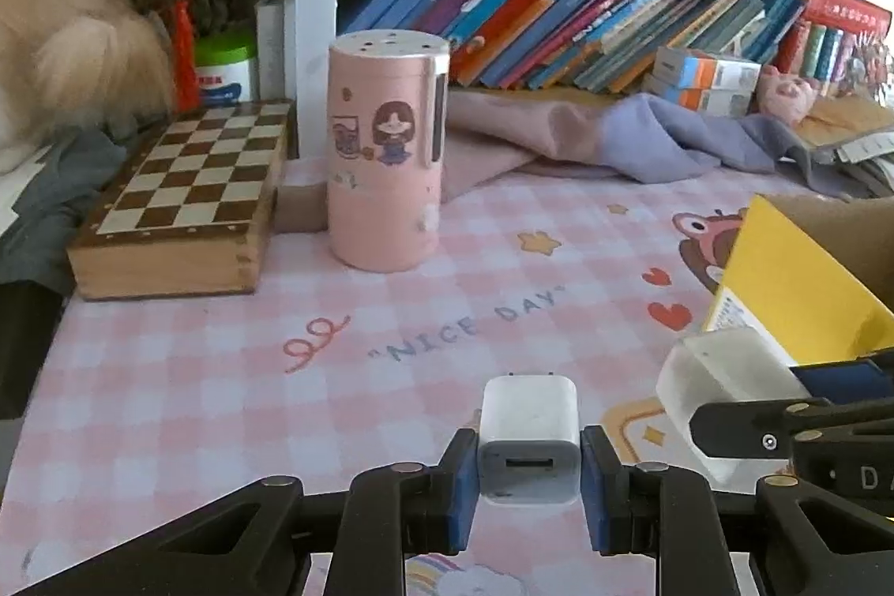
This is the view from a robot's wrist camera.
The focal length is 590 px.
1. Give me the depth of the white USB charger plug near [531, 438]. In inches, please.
5.4
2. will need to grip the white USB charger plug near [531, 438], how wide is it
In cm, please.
2.4
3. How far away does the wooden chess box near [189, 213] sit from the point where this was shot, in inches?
14.6
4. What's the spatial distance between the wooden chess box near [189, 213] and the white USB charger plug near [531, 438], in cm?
35.5
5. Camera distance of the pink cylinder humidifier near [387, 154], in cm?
37.5
